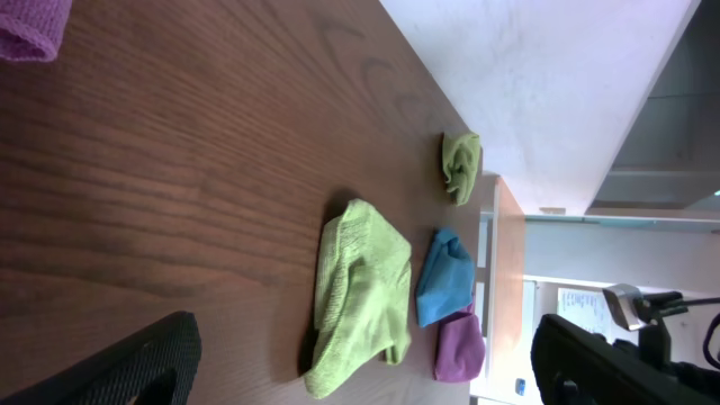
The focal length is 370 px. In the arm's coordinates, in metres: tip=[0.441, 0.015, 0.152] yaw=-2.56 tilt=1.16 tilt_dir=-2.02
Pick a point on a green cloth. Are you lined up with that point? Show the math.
Green cloth: pixel (363, 260)
Spot straight below the gripper: (50, 276)
Error right in the image ≈ 0.271 m
Error up in the image ≈ -0.019 m (as if seen from straight overhead; perspective puts the point's pixel above the landing spot)
Image right, in the arm's axes = (cos(yaw), sin(yaw)) = (cos(-2.56), sin(-2.56)) = (-0.836, -0.549)
Image up, in the arm's axes = (-sin(yaw), cos(yaw)) = (0.549, -0.836)
Move = error right × image right + error up × image up = 0.271 × (-0.836, -0.549) + (-0.019) × (0.549, -0.836) = (-0.237, -0.133) m
Target = tip + move = (0.441, 0.015) + (-0.237, -0.133) = (0.204, -0.118) m
Length of the move = √((-0.237)² + (-0.133)²) = 0.272 m
Lined up (within 0.02 m)? 0.272 ≥ 0.02, so no
